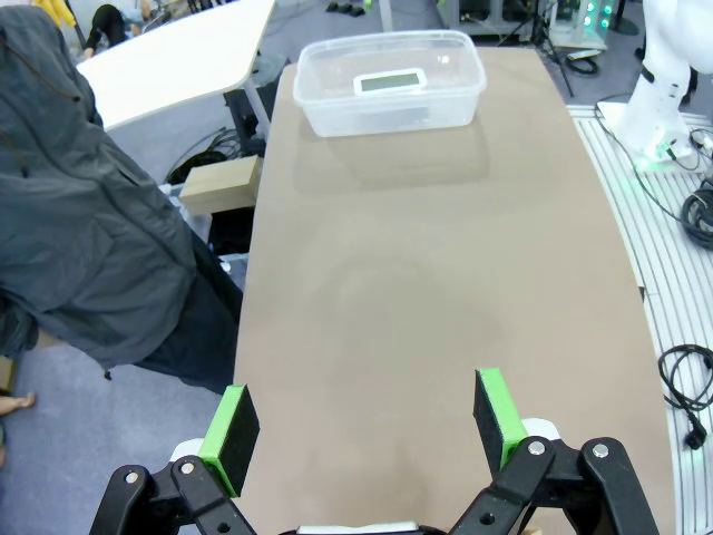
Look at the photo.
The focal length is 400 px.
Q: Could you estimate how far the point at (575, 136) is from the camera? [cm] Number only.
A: 65.3
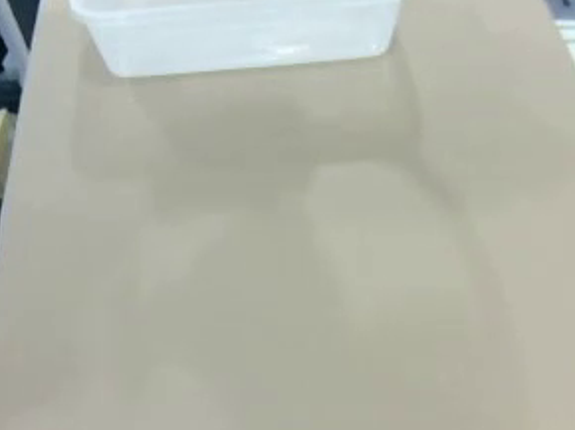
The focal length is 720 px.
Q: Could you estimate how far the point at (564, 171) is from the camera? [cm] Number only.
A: 65.8
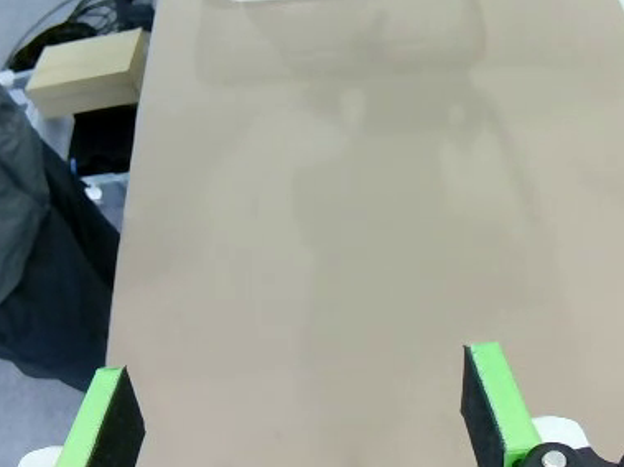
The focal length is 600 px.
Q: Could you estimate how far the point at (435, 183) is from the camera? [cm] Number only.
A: 57.3
